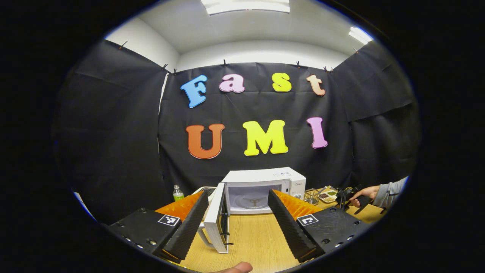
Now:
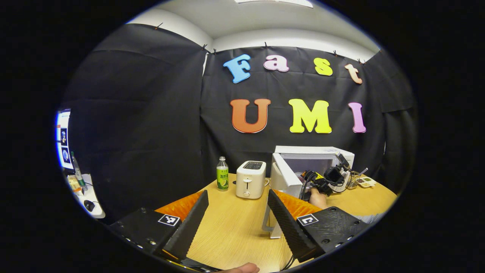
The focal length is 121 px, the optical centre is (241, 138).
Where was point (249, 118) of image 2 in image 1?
[204, 145]
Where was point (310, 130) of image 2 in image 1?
[265, 152]
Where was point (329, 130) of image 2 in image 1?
[285, 150]
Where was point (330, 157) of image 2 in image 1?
[279, 183]
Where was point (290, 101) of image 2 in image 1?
[244, 124]
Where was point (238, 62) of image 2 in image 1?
[195, 84]
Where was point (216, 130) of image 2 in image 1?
[174, 156]
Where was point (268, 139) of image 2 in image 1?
[224, 163]
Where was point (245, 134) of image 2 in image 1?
[202, 160]
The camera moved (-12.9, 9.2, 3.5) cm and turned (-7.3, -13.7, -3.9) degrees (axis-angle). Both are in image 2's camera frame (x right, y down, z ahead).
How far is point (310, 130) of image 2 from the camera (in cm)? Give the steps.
Match in image 1: (265, 152)
Lens distortion: too large to triangulate
Estimated depth ≈ 79.1 cm
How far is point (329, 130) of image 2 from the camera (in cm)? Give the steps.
Match in image 1: (285, 150)
Lens distortion: too large to triangulate
Estimated depth ≈ 74.0 cm
